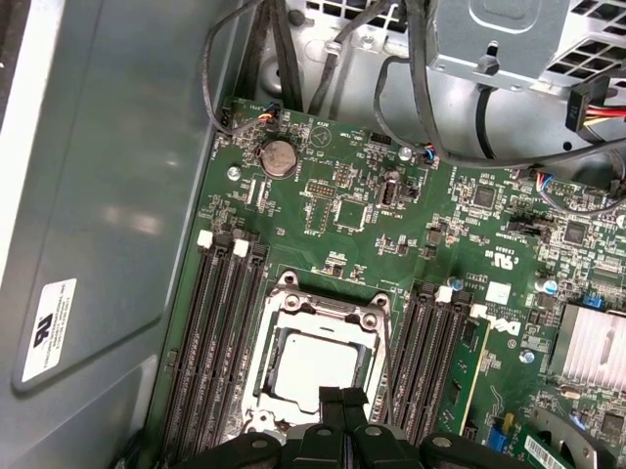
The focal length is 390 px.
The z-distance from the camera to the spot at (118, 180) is 5.4 inches.
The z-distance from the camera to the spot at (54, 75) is 3.5 inches.
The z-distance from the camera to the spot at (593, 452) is 6.4 inches.
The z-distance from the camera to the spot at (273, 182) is 8.9 inches.
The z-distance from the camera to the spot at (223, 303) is 8.9 inches.
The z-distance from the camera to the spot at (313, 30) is 9.5 inches.
